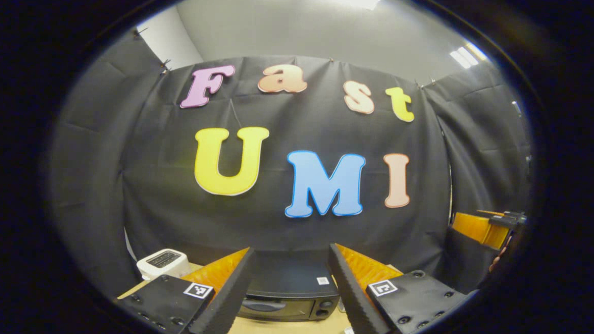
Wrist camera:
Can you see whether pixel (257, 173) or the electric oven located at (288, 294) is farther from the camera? pixel (257, 173)
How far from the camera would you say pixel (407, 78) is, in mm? 856 mm
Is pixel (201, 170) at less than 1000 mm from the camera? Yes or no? yes
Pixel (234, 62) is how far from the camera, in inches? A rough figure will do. 28 in
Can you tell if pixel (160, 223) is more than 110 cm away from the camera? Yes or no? no
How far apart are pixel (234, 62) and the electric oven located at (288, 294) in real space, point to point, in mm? 1213 mm
